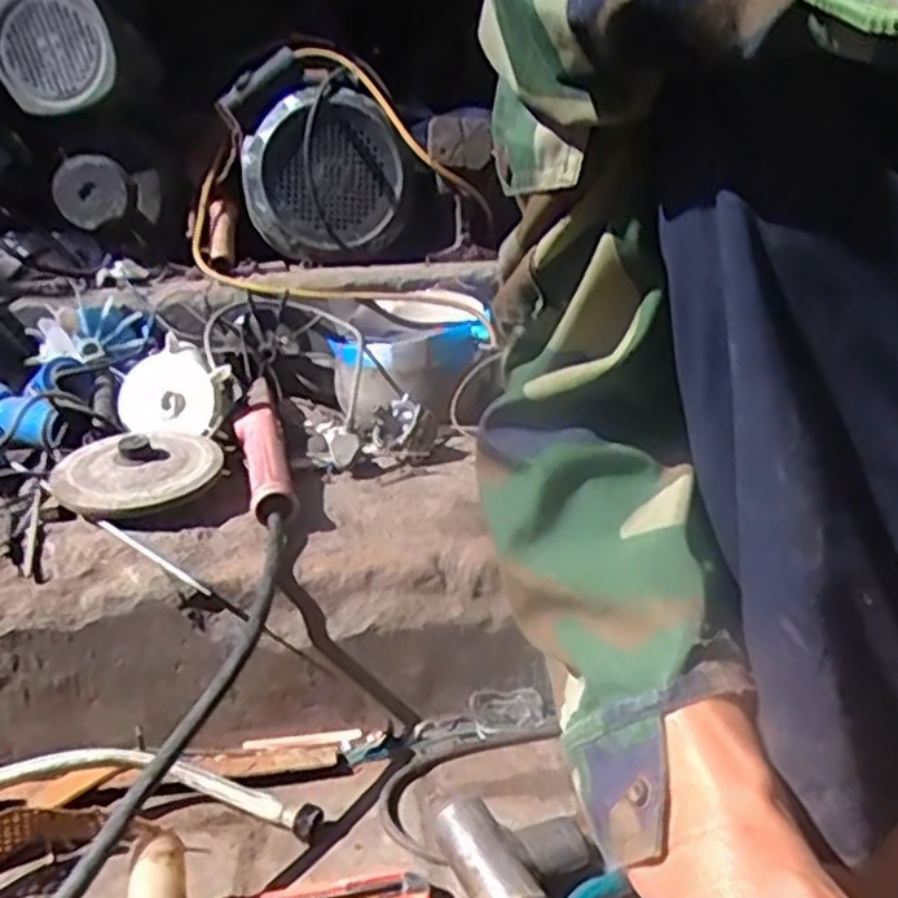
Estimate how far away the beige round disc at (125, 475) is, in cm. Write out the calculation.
Endpoints: (52, 495), (222, 450)
Real size ≈ 15.7 cm
Size in the image = √((222 − 52)² + (495 − 450)²) = 176 px
Focal length ≈ 870 px
Distance = focal length × real size / size in the image = 870 × 15.7 / 176 = 77.6 cm
